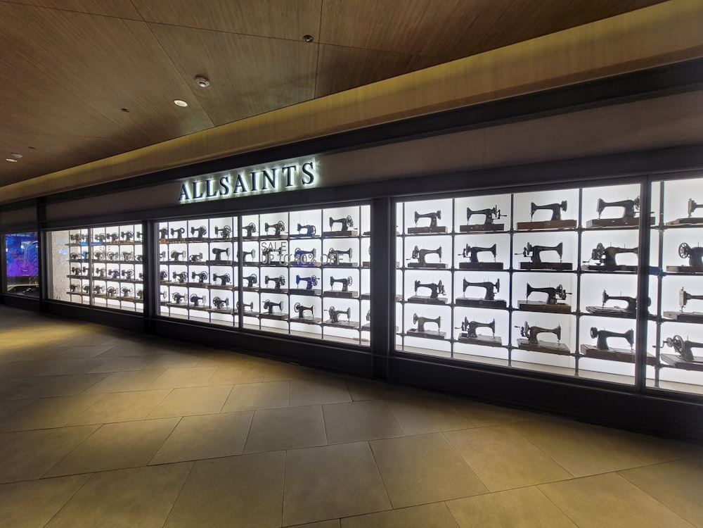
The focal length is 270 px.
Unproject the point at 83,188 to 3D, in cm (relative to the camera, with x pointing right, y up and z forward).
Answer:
(-617, 174, 612)

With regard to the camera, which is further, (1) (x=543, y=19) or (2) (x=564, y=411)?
(2) (x=564, y=411)

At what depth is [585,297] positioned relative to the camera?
285cm

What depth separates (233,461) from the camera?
2.06m

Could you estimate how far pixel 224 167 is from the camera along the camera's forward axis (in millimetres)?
4398

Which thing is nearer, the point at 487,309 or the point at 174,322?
the point at 487,309

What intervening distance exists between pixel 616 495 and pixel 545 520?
628 millimetres

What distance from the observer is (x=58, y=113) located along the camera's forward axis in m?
3.55

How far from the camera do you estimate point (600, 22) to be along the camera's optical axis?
7.87 feet

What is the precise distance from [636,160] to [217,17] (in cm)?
383

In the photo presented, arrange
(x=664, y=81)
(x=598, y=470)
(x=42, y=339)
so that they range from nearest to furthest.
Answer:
(x=598, y=470)
(x=664, y=81)
(x=42, y=339)

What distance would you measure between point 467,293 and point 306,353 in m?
2.37

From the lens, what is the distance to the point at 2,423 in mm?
2523

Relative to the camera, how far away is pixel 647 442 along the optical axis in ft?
7.59

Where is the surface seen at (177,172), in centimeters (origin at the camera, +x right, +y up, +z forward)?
(-317, 166, 486)

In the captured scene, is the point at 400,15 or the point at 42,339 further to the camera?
the point at 42,339

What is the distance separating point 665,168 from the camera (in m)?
2.38

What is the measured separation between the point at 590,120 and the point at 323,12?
2.67 m

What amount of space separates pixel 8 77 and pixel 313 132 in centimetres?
320

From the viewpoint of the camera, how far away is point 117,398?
2.97 m

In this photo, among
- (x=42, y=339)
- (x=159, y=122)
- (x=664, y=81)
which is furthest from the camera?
(x=42, y=339)

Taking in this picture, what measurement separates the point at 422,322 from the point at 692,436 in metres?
2.44

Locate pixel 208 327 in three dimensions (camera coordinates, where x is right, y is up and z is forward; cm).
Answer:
(-254, -112, 473)
